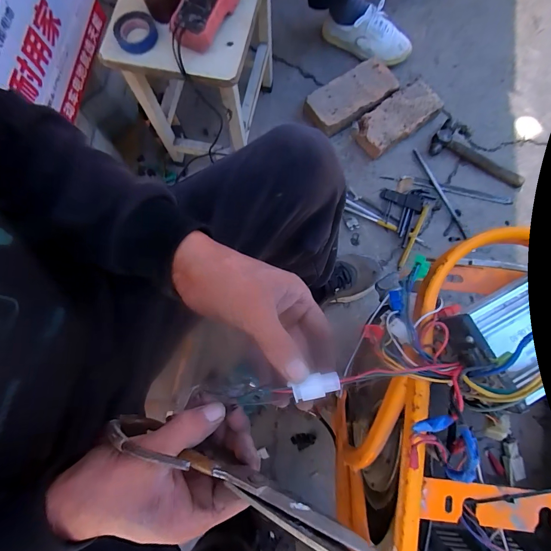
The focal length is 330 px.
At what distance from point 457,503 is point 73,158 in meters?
0.418

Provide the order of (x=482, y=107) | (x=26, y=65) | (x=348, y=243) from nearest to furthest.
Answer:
(x=26, y=65)
(x=348, y=243)
(x=482, y=107)

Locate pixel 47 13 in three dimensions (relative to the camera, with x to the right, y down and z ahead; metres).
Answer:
(-0.389, -0.447, 0.567)

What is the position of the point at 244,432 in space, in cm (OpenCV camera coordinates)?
(-2.3, 11.8, 24.8)

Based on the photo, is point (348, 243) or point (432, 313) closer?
point (432, 313)

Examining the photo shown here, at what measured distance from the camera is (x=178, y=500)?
0.218 m

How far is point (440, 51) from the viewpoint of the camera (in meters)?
0.968

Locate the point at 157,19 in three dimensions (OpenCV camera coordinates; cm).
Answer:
(-19.8, -43.1, 55.9)

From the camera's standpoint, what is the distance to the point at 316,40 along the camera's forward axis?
987 mm

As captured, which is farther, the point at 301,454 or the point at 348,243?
the point at 348,243

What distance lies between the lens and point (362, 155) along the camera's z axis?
0.877 meters

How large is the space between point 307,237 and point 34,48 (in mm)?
581

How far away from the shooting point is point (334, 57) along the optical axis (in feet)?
3.189

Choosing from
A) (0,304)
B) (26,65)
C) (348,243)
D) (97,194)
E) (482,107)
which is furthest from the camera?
(482,107)

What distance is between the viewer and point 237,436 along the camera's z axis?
0.247 meters

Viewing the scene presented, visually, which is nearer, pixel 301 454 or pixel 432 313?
pixel 432 313

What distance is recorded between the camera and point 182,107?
0.909 meters

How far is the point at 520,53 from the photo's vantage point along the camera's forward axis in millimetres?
962

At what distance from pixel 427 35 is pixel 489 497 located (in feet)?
3.814

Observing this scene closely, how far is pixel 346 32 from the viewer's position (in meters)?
0.893

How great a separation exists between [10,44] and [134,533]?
68.8cm

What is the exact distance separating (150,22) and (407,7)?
0.833 m

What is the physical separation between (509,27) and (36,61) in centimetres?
122.8
